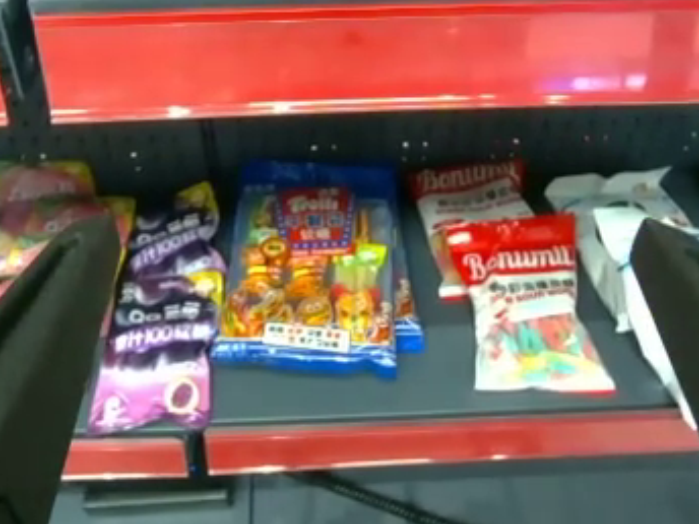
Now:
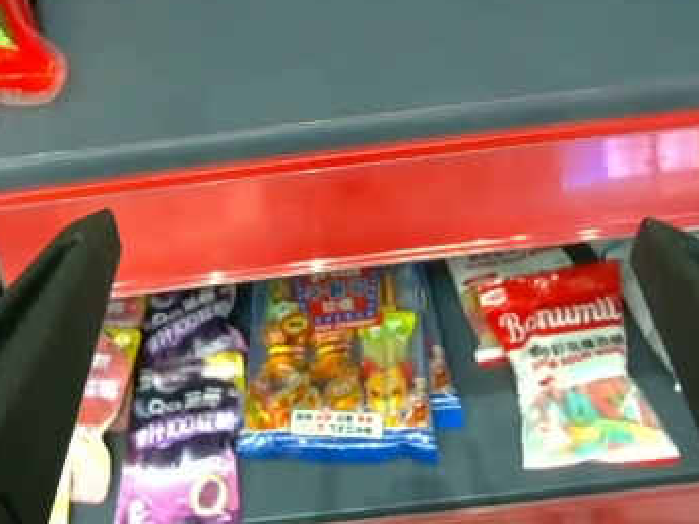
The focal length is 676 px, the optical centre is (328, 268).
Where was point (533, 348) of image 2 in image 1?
[492, 284]
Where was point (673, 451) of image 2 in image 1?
[610, 384]
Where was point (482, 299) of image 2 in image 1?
[449, 240]
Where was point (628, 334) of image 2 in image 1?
[579, 279]
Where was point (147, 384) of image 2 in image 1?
[128, 297]
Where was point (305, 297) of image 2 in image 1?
[285, 225]
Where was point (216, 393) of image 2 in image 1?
[194, 307]
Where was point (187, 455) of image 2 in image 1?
[164, 360]
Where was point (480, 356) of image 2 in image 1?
[443, 292]
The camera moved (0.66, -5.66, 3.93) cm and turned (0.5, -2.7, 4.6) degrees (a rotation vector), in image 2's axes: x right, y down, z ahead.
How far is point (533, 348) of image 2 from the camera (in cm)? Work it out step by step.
Same point in image 1: (492, 284)
Lens distortion: small
With the camera's turn undone = (492, 284) rotated by (-0.5, 2.7, -4.6) degrees = (527, 275)
Parallax in y = 275 - 348 = -73 px
Pixels from centre = 275 - 268 = 7 px
Depth = (focal length * move down - pixels from centre * move ahead) / parallax = (676 * (-5.66) - 7 * 3.93) / (-73) = (-3826.16 - 27.51) / (-73) = -3853.67 / (-73) = 52.8 cm
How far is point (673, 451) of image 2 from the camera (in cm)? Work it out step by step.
Same point in image 1: (610, 384)
Lens distortion: small
With the camera's turn undone = (610, 384) rotated by (-0.5, 2.7, -4.6) degrees = (657, 368)
Parallax in y = 368 - 451 = -83 px
Pixels from centre = 368 - 268 = 100 px
Depth = (focal length * move down - pixels from centre * move ahead) / parallax = (676 * (-5.66) - 100 * 3.93) / (-83) = (-3826.16 - 393) / (-83) = -4219.16 / (-83) = 50.8 cm
